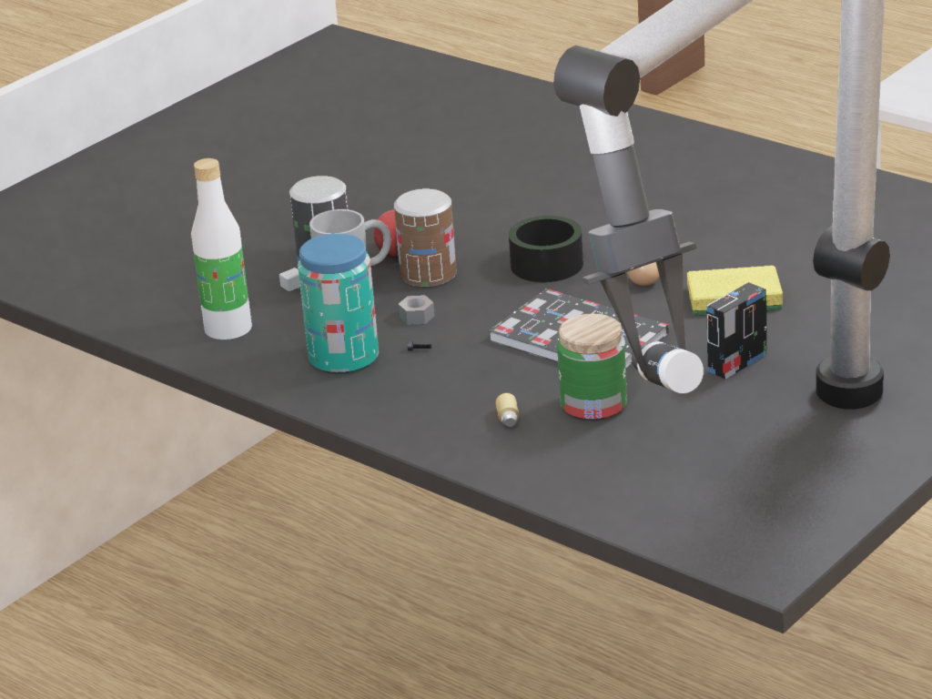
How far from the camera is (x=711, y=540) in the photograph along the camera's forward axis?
2593mm

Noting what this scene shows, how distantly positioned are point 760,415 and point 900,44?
106.38 inches

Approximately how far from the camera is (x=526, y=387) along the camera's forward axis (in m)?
2.893

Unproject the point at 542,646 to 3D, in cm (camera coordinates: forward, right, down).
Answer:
(352.9, 11.2, 43.5)

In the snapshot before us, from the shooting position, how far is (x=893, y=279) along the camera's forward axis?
10.042ft

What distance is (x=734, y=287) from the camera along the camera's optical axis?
3.020 metres

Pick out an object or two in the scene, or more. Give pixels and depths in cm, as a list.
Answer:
- block (289, 279): 313.2 cm
- jar (592, 367): 277.5 cm

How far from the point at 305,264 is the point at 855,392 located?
667 mm

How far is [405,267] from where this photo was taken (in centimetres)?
311.9

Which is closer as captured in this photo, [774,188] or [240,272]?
[240,272]

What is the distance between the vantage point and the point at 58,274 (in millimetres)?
3226

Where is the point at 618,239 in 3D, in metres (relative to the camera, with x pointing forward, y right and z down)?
(2.446, 0.155, -0.111)

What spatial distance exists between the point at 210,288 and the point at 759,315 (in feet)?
2.236

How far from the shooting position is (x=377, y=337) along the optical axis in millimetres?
2966

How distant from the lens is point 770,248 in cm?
315.4

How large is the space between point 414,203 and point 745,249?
0.440 meters

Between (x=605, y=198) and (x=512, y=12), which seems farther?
(x=512, y=12)

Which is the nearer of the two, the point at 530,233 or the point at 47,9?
the point at 530,233
